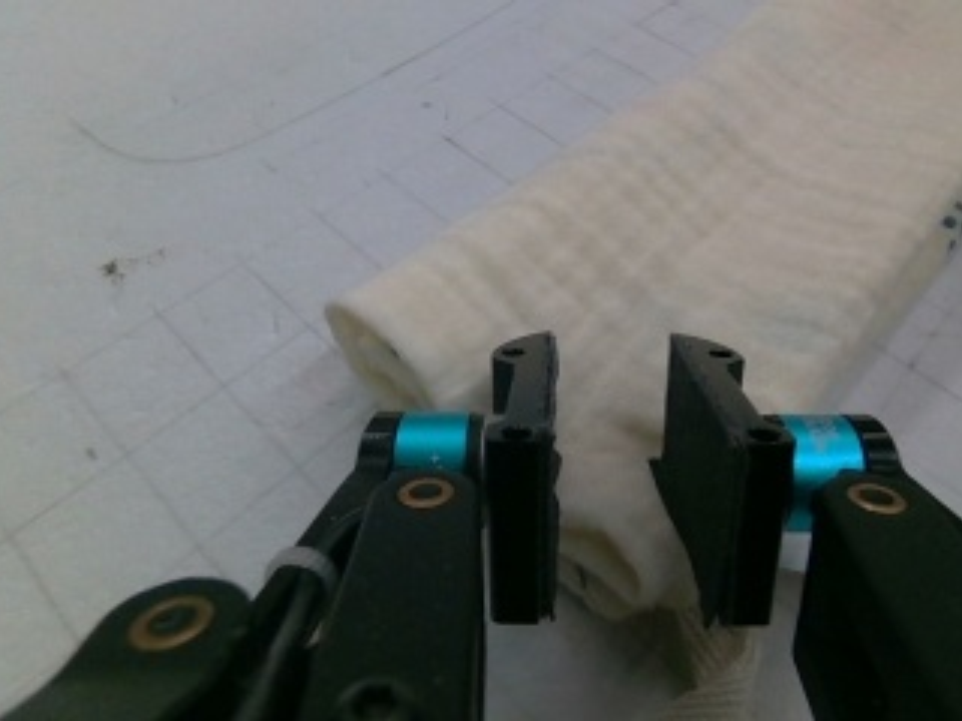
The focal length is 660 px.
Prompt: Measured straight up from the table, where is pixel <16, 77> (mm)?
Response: ~0 mm

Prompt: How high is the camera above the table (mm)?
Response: ~108 mm

